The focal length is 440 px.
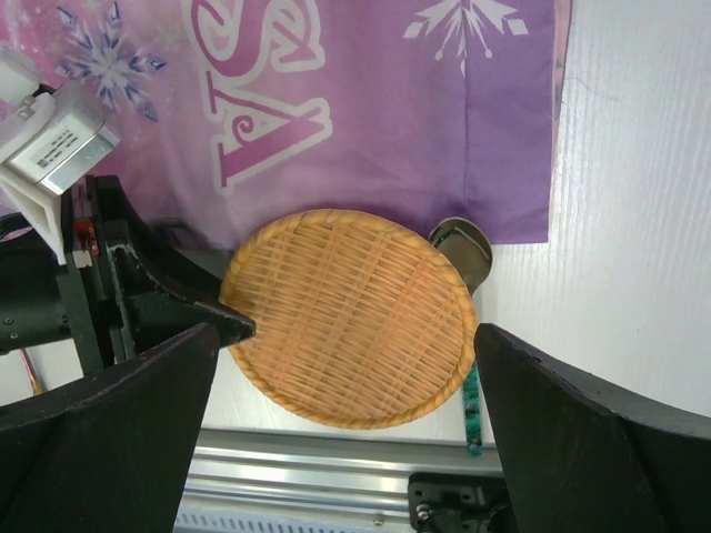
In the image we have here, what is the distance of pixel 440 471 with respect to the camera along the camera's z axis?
373mm

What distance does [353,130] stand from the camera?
25.2 cm

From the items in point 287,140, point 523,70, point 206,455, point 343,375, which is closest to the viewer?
point 523,70

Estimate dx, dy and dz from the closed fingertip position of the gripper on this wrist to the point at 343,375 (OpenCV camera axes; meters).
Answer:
(-0.005, 0.062, 0.187)

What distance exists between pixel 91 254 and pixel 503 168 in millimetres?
223

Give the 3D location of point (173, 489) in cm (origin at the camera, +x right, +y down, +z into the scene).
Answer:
(-4.7, 5.7, 11.3)

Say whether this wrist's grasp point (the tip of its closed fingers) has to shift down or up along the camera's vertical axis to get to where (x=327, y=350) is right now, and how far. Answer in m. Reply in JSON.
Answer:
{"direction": "down", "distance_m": 0.041}

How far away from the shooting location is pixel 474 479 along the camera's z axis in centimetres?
36.9

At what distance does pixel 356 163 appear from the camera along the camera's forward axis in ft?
0.86

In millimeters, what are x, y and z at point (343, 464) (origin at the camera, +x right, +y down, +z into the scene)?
(-11, 177, 394)

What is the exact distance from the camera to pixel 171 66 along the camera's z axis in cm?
25.2

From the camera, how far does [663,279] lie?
26.6cm

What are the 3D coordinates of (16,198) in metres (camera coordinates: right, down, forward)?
(-0.146, -0.031, 0.186)

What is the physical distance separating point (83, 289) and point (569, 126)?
265 millimetres

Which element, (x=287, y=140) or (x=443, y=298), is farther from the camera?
(x=443, y=298)

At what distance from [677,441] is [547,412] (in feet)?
0.13

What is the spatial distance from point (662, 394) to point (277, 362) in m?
0.28

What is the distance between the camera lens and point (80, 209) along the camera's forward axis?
0.721 feet

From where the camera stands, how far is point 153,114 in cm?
26.8

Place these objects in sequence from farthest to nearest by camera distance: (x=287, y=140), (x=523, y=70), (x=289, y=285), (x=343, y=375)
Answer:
(x=343, y=375)
(x=289, y=285)
(x=287, y=140)
(x=523, y=70)

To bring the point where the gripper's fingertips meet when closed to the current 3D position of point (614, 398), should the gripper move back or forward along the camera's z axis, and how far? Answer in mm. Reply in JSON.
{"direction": "back", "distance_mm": 64}

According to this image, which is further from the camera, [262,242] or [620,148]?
[262,242]

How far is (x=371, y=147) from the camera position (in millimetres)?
255

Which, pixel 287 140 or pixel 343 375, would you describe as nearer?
pixel 287 140

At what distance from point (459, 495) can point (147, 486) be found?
1.136 feet

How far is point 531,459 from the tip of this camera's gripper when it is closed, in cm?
6.9

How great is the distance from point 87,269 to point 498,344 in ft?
0.64
